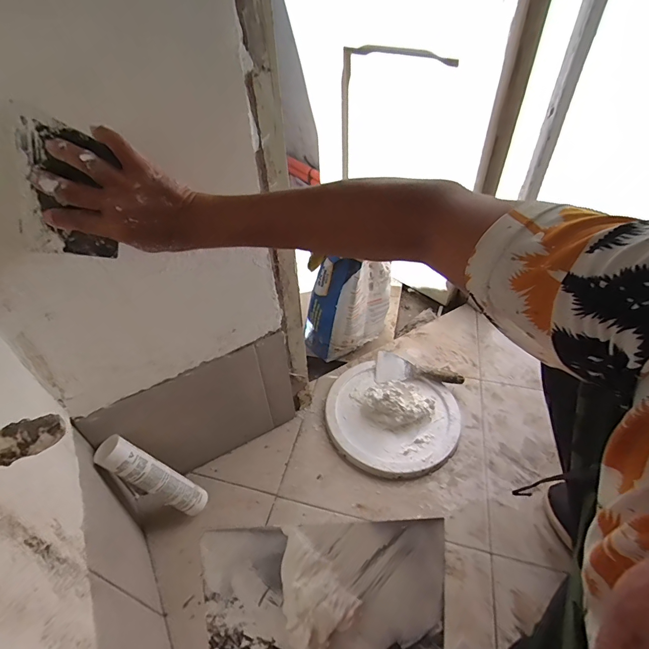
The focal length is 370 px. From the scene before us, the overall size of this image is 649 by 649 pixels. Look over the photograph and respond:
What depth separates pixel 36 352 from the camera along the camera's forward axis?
1.638 feet

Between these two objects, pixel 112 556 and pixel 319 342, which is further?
pixel 319 342

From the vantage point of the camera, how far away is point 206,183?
0.532 meters

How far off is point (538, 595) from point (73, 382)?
0.848 m

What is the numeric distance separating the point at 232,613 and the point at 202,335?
0.460 metres

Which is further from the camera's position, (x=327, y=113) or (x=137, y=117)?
(x=327, y=113)

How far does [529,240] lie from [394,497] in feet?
2.162

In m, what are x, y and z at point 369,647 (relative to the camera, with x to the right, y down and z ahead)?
(0.025, 0.180, 0.208)

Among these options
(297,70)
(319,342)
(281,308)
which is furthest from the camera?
(297,70)

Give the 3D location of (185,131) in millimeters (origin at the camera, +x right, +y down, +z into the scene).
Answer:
(-181, -251, 486)

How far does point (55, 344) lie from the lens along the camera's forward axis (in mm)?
509

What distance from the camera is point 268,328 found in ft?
2.323

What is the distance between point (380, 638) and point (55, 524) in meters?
0.383

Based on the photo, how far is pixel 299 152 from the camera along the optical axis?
88.40 inches

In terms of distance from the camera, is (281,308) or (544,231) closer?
(544,231)

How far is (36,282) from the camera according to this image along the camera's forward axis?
45.1 cm

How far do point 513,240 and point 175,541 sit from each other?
778mm

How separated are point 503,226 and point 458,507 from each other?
670 millimetres

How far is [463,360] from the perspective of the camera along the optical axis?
1.085 meters

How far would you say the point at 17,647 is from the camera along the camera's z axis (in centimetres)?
27.6

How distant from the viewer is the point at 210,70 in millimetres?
439

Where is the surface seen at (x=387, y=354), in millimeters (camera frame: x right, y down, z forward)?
(176, 86, 1048)

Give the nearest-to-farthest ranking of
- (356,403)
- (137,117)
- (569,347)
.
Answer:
1. (569,347)
2. (137,117)
3. (356,403)
